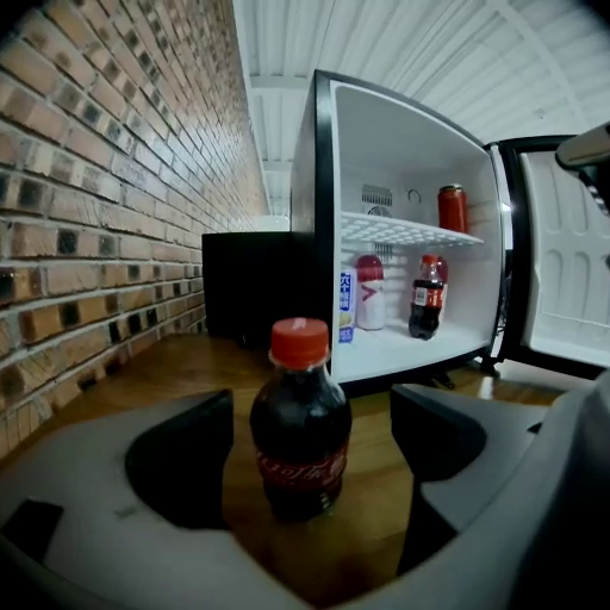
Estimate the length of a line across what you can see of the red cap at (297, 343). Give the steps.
Physical span ~ 2.6 cm
Edges: (272, 343), (328, 343)
Span in the image = 328 - 272 = 56 px
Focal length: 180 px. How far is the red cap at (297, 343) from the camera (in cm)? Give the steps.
Distance from the camera = focal length * physical span / span in the image = 180 * 2.6 / 56 = 8.4 cm
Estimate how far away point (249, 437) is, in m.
0.172
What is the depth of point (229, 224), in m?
1.049
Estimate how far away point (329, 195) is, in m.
0.179
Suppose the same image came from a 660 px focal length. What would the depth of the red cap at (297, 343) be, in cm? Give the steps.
Distance from the camera = focal length * physical span / span in the image = 660 * 2.6 / 56 = 30.6 cm
